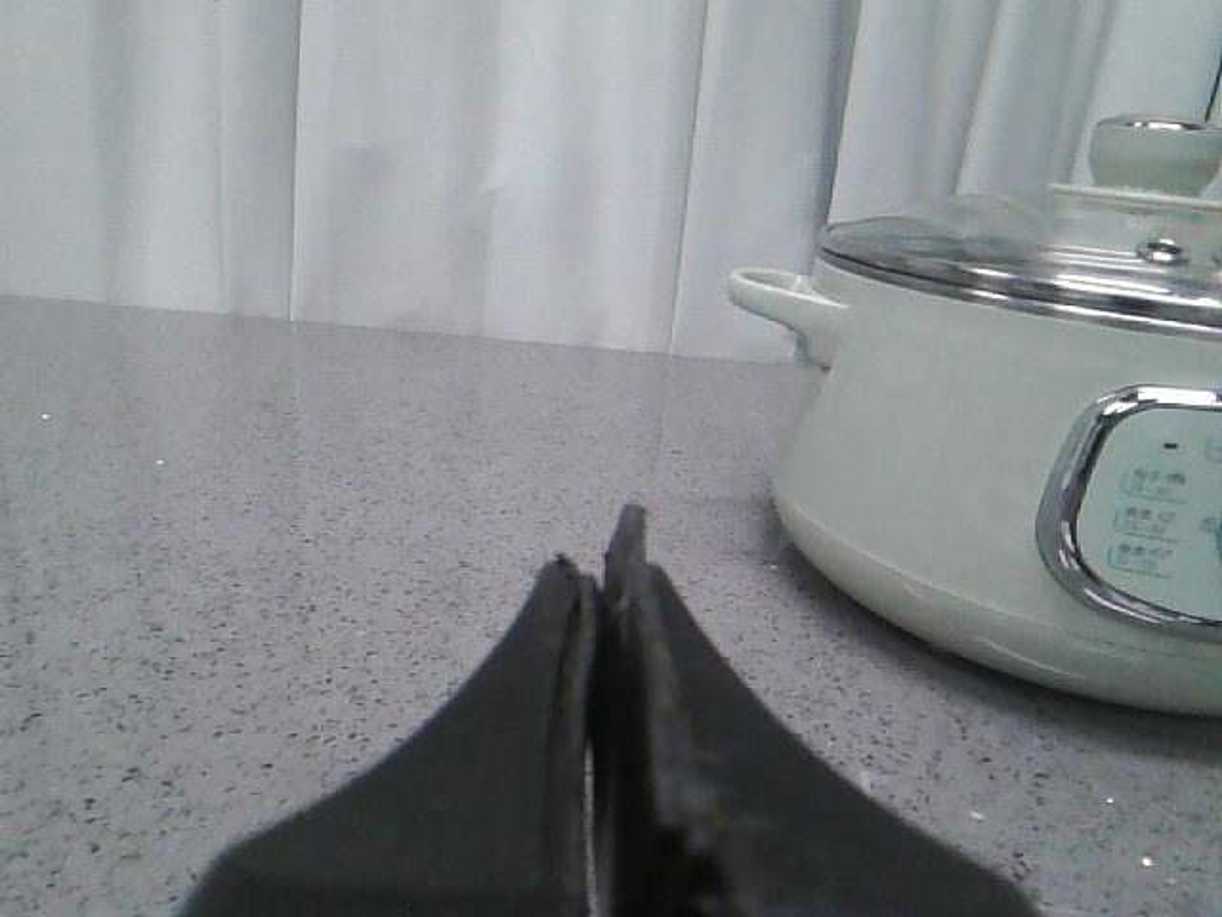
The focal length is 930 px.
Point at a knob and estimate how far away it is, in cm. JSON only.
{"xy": [1156, 151], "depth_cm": 34.8}
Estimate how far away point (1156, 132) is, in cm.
34.6
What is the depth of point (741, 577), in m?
0.390
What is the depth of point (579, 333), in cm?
78.9
